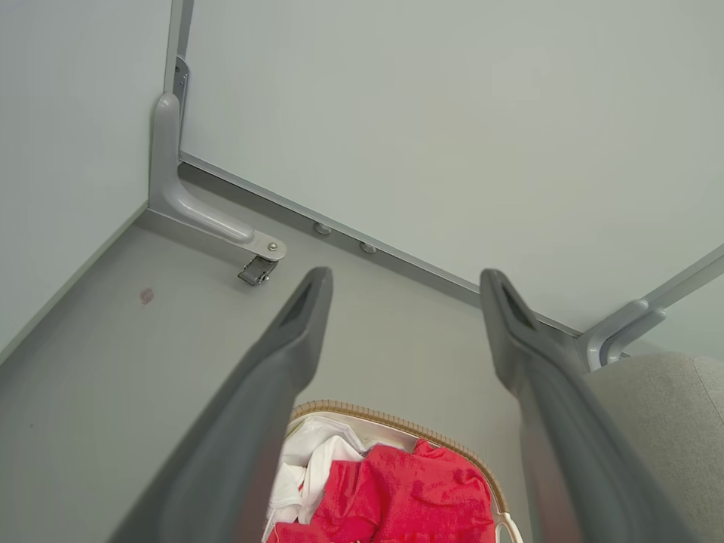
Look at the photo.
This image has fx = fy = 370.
Is distance camera to the spot at (118, 467) smaller than 20 centimeters?
Answer: no
whats closer to the camera the spot at (19, 319) or the spot at (311, 224)
Answer: the spot at (19, 319)
Say the depth of the spot at (451, 133). Roughly is fine.
Answer: 55 centimeters
distance the spot at (334, 115) and the spot at (196, 108)
Roughly is fine.
Answer: 22 centimeters
Compute the depth of the spot at (196, 108) in camera coordinates. Roughly is fine.
Answer: 59 centimeters
